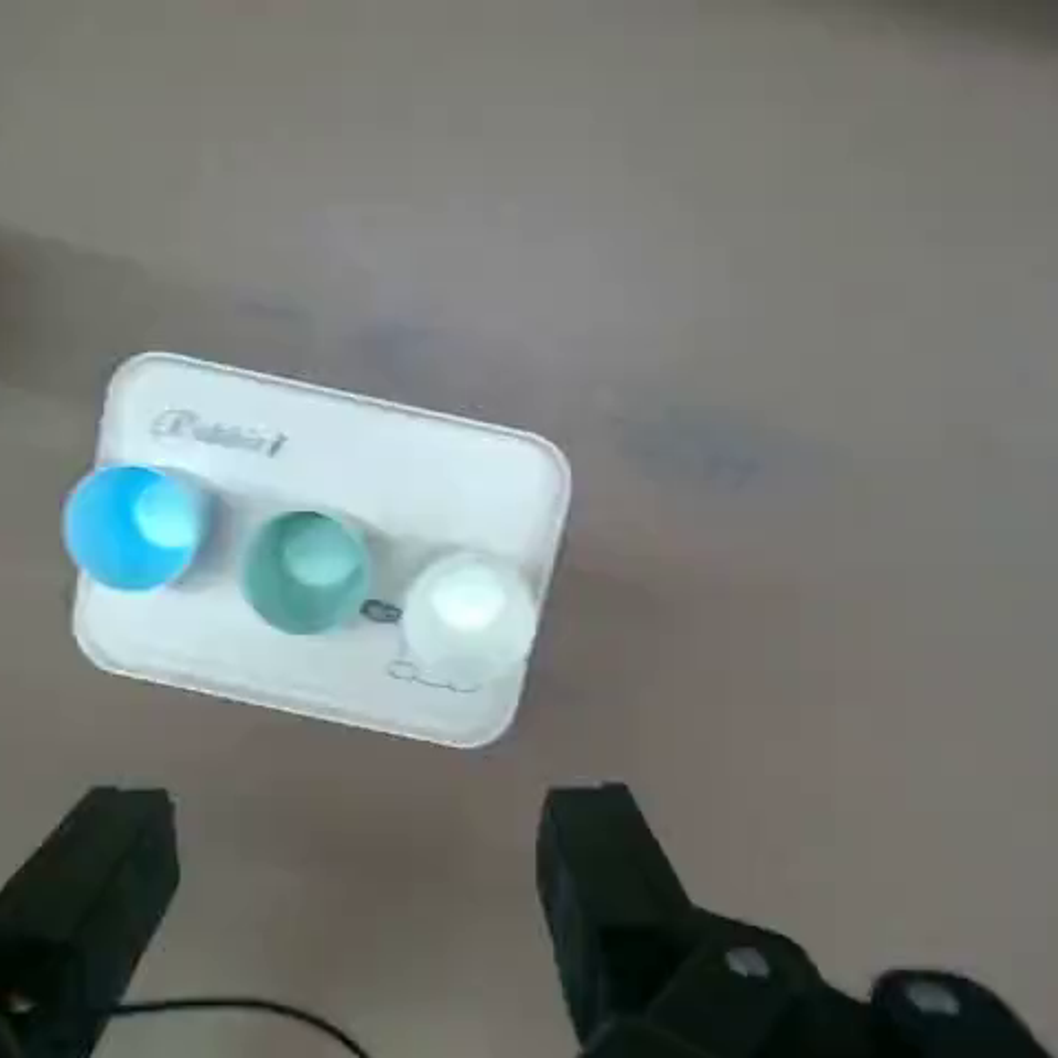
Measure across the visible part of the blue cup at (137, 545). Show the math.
True span ≈ 7.8 cm
Edge pixels: (137, 468), (137, 589)
Apparent span = 589 - 468 = 121 px
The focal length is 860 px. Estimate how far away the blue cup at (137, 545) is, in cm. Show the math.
Depth = focal length · true span / apparent span = 860 · 7.8 / 121 = 55.4 cm
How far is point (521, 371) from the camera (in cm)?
55.5
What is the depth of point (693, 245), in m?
0.540
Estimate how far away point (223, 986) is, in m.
0.633
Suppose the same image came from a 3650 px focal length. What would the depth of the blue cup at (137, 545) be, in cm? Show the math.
Depth = focal length · true span / apparent span = 3650 · 7.8 / 121 = 235.3 cm
